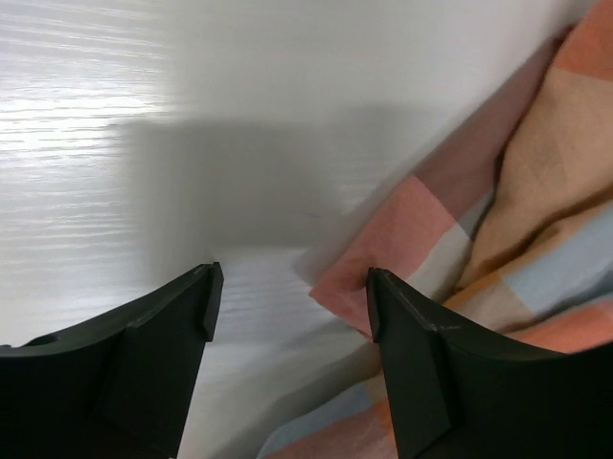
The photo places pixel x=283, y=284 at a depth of six inches.
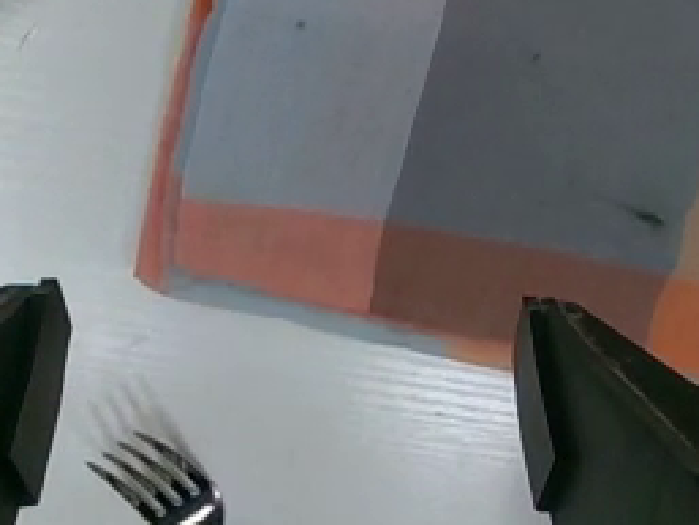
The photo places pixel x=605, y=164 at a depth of fourteen inches.
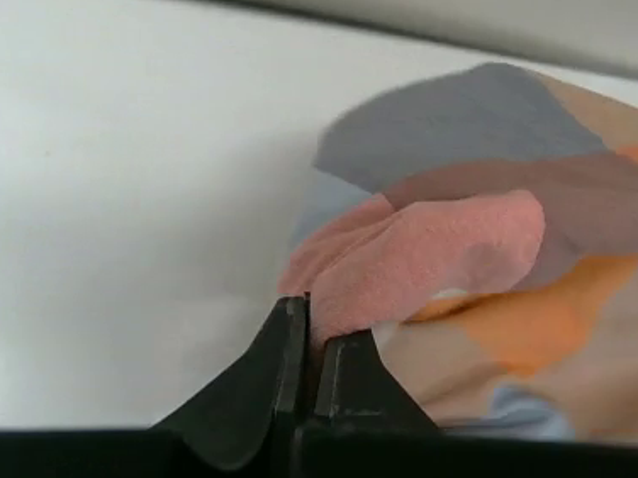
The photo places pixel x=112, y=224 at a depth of sixteen inches.
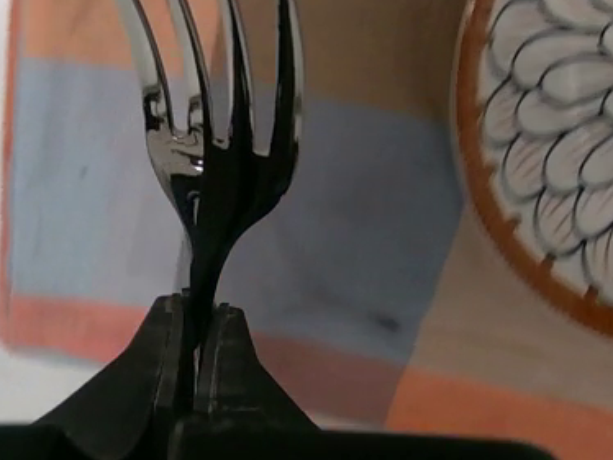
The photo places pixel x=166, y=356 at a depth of four inches.
